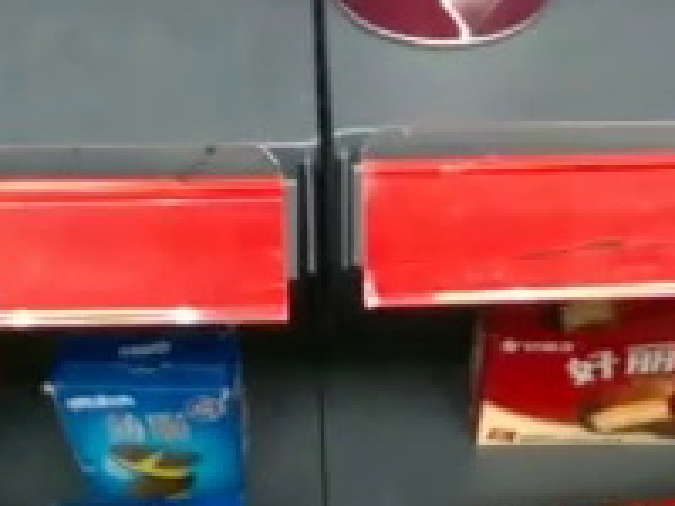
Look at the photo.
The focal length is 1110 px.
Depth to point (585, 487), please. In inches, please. 27.2
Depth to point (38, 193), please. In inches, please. 11.8
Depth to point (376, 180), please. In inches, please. 11.8
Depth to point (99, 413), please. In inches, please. 23.5
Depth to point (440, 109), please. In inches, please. 12.4
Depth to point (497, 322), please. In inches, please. 25.3
